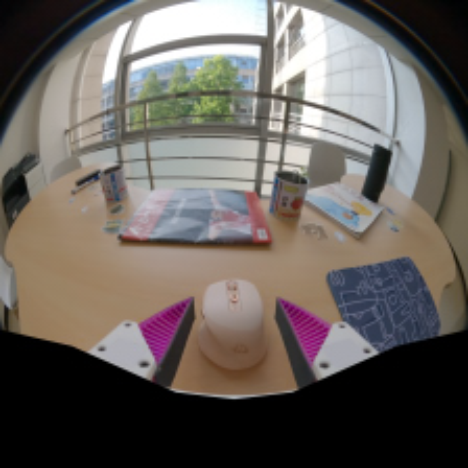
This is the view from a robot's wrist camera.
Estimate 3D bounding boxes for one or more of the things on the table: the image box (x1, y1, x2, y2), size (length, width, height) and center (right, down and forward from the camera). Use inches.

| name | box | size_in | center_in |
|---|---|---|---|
| pink computer mouse | [198, 280, 267, 370] | [3.8, 2.6, 1.7] | [-0.1, 3.7, 6.9] |

